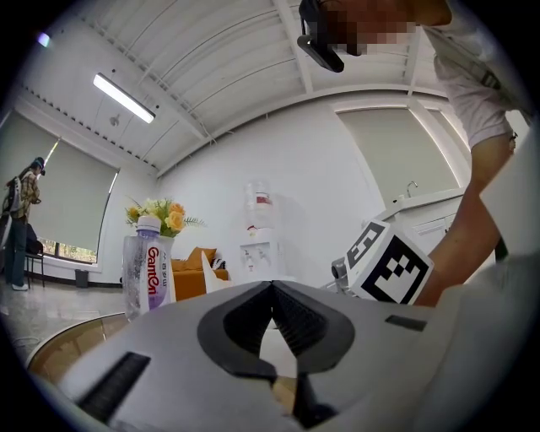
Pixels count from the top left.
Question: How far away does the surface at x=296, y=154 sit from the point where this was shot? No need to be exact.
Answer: I'd estimate 140 centimetres.

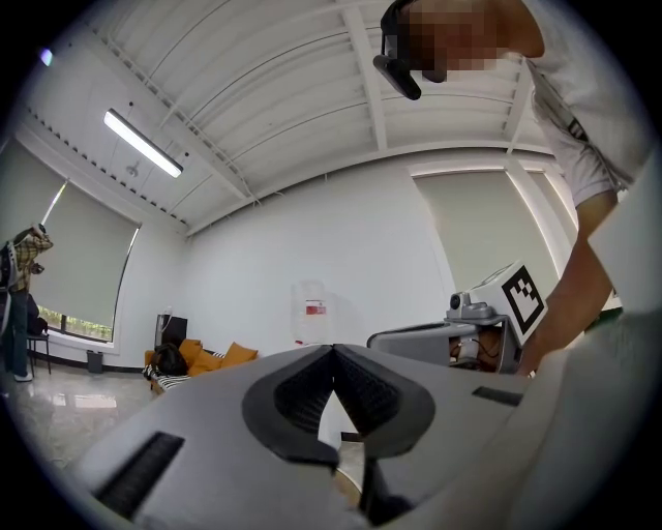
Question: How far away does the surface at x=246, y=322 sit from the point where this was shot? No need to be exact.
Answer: I'd estimate 153 centimetres.

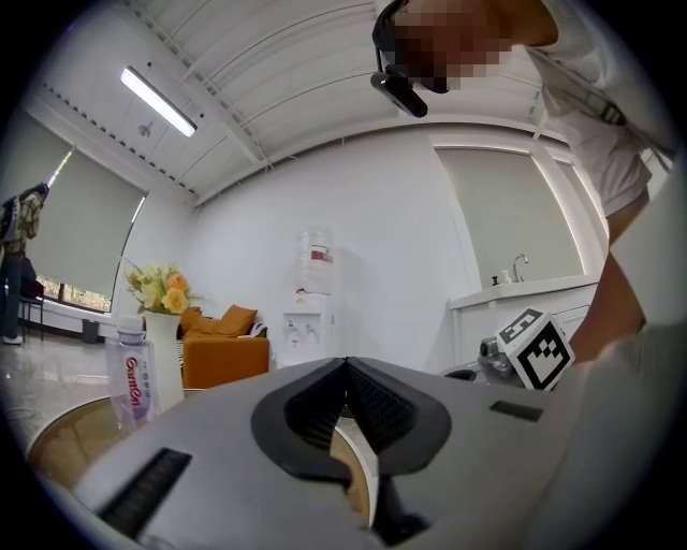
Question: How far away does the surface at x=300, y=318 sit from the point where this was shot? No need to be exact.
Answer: I'd estimate 89 centimetres.

